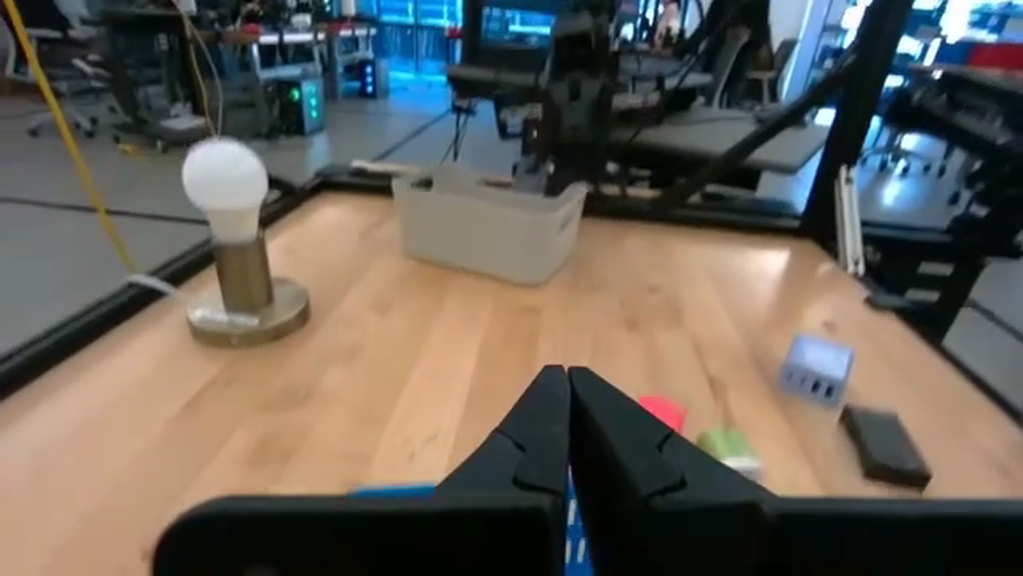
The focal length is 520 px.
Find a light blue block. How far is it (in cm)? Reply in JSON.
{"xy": [819, 360], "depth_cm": 40.9}
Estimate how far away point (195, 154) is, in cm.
38.0
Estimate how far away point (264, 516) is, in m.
0.04
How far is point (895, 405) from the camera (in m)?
0.41
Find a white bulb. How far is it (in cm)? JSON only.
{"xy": [226, 181], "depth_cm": 38.1}
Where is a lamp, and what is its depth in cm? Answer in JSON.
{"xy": [250, 312], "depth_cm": 43.4}
